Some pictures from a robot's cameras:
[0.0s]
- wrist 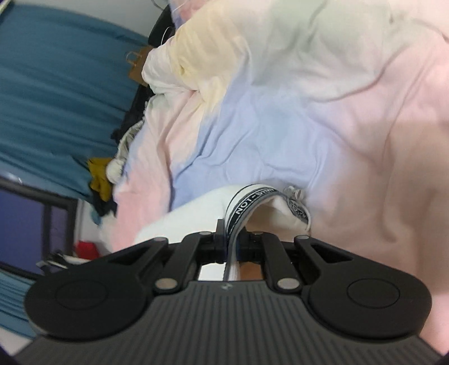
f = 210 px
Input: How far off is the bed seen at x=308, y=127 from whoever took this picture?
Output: 17.3cm.
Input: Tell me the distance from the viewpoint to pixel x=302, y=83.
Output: 17.2cm.
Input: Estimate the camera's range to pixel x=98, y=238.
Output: 149.0cm.
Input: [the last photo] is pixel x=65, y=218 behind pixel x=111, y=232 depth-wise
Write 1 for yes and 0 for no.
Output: 1
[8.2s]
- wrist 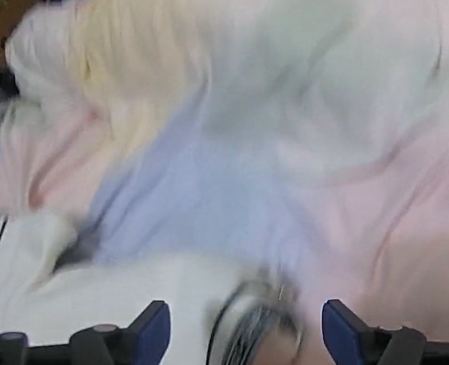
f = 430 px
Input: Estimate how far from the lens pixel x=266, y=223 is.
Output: 25.5cm.
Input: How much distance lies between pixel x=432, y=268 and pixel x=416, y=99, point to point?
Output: 8.1cm.
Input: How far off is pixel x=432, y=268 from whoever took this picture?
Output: 16.7cm.
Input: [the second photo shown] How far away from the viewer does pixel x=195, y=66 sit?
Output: 31.0cm.
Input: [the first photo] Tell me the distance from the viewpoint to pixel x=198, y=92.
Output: 36.7cm.
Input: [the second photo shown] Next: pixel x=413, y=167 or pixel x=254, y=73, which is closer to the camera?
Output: Pixel x=413, y=167.
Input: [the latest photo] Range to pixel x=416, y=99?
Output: 18.9cm.
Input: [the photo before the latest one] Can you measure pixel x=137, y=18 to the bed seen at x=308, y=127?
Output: 172.8cm.
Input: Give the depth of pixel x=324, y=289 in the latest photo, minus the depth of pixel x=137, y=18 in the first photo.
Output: -96.3cm.
